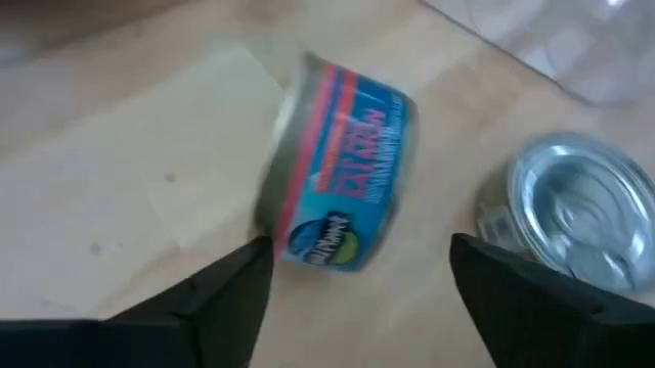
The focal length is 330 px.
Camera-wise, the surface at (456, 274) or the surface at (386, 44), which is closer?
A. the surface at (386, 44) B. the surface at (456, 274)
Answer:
B
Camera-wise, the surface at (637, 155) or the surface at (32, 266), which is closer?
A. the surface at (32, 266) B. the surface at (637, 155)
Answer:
A
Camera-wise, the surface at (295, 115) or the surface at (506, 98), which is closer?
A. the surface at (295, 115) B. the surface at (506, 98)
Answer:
A
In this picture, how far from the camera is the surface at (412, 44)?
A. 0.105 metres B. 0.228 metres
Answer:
B
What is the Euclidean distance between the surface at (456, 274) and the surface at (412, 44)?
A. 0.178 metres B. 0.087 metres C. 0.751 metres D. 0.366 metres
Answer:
A
